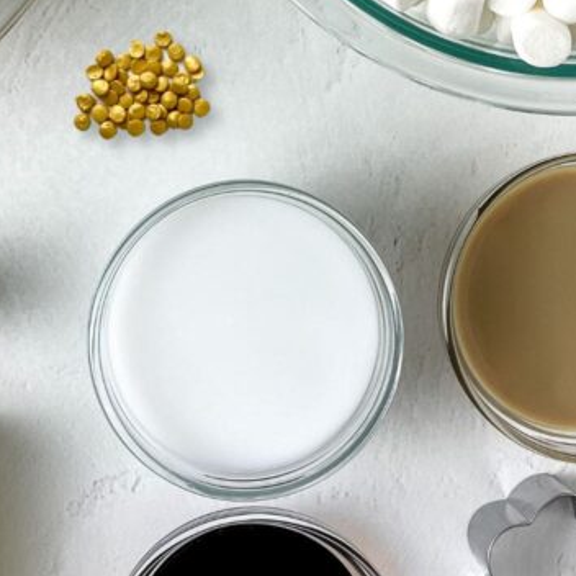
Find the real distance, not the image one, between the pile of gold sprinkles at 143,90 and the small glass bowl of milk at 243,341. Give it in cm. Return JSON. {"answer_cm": 9.0}
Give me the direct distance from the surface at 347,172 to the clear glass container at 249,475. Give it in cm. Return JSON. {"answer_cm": 10.7}
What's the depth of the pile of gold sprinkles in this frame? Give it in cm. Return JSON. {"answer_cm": 63.2}
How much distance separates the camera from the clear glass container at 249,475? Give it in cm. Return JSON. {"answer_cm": 61.2}
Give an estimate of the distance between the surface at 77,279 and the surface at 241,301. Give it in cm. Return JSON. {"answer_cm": 6.5}
